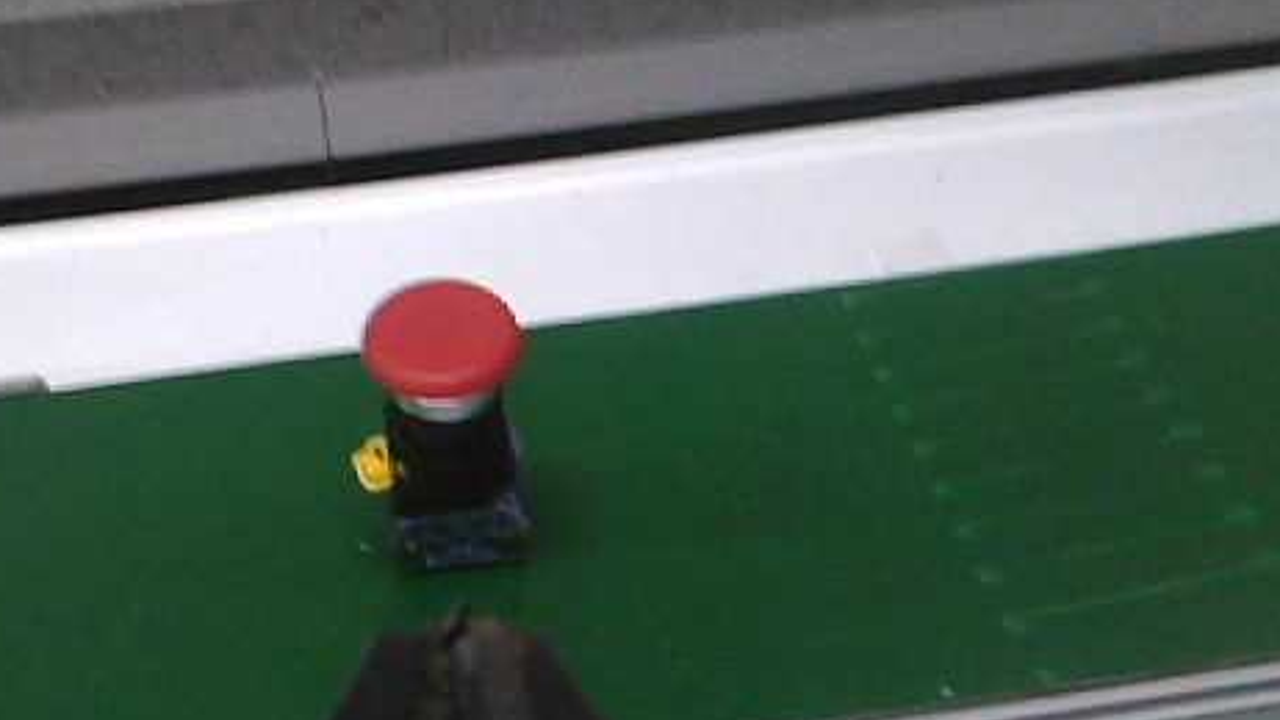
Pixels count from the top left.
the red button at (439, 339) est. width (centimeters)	4
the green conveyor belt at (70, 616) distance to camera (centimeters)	36
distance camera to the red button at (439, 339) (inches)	13
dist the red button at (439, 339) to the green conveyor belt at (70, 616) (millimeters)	129
